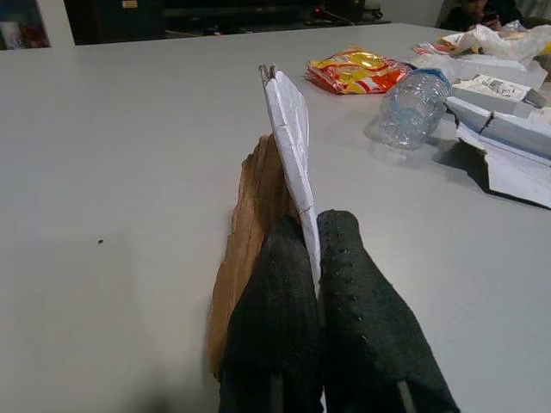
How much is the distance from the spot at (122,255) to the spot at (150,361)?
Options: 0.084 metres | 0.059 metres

0.059 metres

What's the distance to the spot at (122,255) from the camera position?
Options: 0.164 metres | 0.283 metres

0.164 metres

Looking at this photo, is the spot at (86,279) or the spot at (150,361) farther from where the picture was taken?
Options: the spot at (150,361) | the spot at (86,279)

the spot at (86,279)

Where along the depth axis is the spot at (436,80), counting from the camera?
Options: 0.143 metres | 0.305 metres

0.305 metres

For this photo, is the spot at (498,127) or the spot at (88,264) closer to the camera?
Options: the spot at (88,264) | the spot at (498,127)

the spot at (88,264)

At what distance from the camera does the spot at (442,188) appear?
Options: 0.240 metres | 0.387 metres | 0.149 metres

0.240 metres

